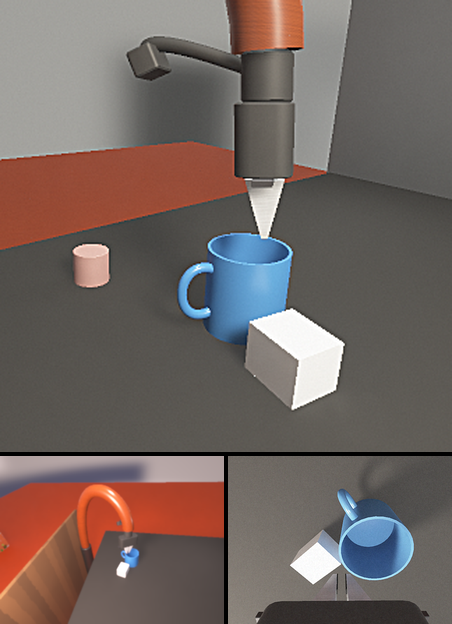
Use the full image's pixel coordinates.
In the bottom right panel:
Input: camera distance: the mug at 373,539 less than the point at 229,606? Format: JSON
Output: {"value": true}
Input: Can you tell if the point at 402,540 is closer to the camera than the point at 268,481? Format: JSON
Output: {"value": true}
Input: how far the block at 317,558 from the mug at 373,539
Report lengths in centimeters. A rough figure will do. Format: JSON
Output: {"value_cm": 11}
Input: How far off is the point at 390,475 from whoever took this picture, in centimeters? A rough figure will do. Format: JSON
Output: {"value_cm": 24}
